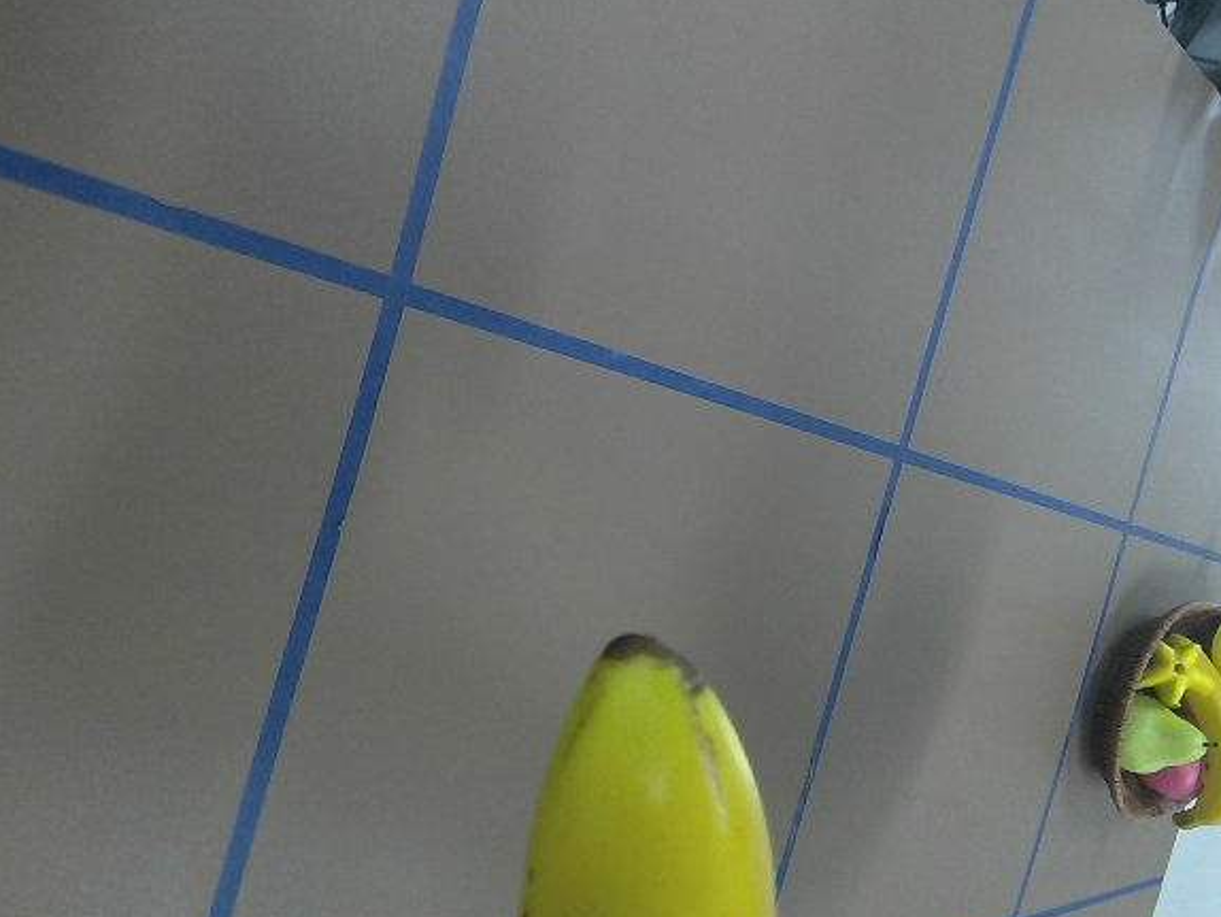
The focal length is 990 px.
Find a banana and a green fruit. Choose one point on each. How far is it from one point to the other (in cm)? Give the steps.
Banana: pixel (649, 845), depth ≈ 12.7 cm
Green fruit: pixel (1160, 739), depth ≈ 97.2 cm
Gap in the image plane ≈ 57.9 cm
Depth gap = 97.2 - 12.7 = 84.5 cm
Total distance = sqrt(gap in the image plane^2 + depth gap^2) = sqrt(57.9^2 + 84.5^2) = 102.4 cm
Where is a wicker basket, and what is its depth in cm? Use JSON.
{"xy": [1196, 622], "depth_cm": 104.2}
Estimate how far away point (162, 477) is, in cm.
37.1
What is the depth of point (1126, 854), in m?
1.102
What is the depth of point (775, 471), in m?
0.595
